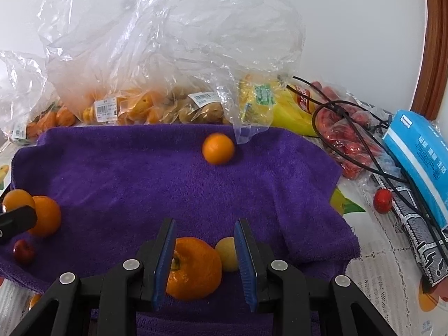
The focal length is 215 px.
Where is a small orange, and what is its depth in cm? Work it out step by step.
Pixel: (217, 149)
Opposite edges: (206, 161), (229, 137)
Size in the image = sqrt((229 - 206)**2 + (161 - 137)**2) = 33 px
Physical size ~ 3.6 cm
Distance from the camera = focal length * physical size / size in the image = 215 * 3.6 / 33 = 23.5 cm
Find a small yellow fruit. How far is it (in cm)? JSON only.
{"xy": [227, 253], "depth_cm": 13.8}
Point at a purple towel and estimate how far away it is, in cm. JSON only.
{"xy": [138, 177], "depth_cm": 22.8}
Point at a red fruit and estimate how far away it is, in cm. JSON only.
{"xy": [383, 200], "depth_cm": 17.0}
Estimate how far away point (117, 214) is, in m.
0.19
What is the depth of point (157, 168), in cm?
23.7
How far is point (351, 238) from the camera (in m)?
0.11
